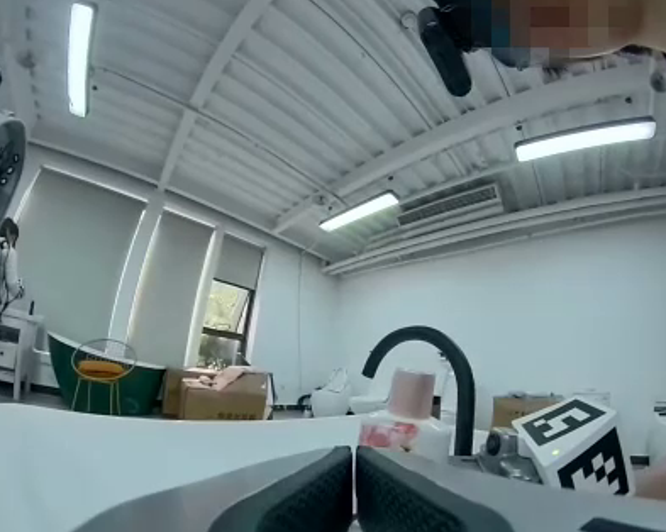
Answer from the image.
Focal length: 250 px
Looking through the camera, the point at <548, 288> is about 250 cm away.
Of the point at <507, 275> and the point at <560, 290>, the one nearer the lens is the point at <560, 290>.
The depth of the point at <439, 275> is 362 cm.
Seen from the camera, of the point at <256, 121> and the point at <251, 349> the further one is the point at <251, 349>.
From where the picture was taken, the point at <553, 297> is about 243 cm away.
